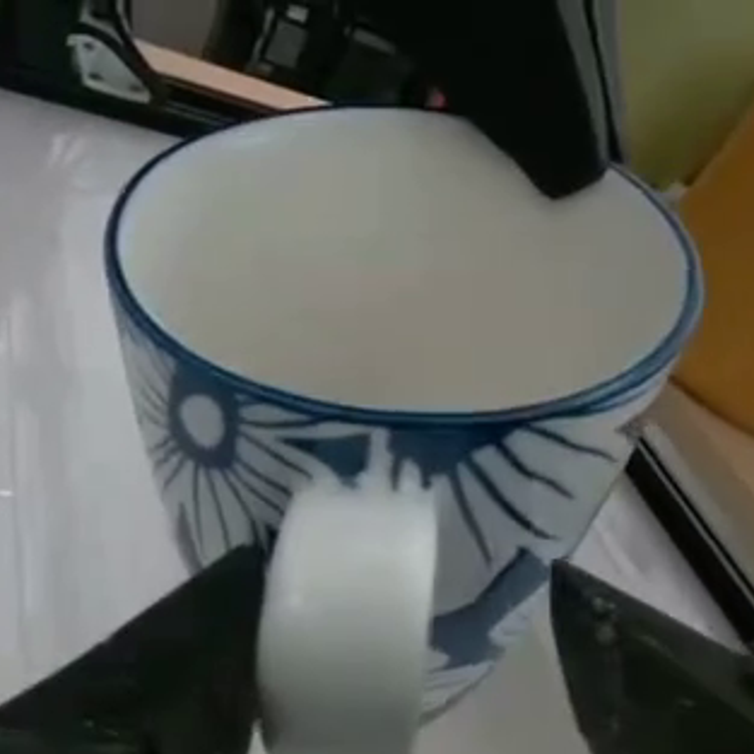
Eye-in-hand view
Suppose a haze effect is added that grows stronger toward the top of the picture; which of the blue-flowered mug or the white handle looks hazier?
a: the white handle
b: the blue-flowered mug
b
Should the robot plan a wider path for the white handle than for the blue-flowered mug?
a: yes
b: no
b
